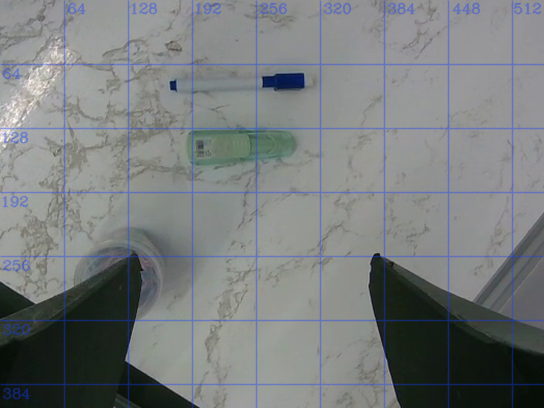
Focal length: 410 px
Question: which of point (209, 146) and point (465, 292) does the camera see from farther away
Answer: Point (465, 292)

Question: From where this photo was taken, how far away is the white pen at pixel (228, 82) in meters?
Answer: About 0.319 m

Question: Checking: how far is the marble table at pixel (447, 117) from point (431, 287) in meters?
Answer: About 0.292 m

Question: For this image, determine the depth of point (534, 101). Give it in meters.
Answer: About 0.378 m

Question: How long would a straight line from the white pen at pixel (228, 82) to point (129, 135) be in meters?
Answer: About 0.088 m

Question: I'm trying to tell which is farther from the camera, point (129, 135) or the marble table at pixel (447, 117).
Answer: The marble table at pixel (447, 117)

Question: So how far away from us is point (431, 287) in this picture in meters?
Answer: About 0.113 m

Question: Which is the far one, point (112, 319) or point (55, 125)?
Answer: Point (55, 125)

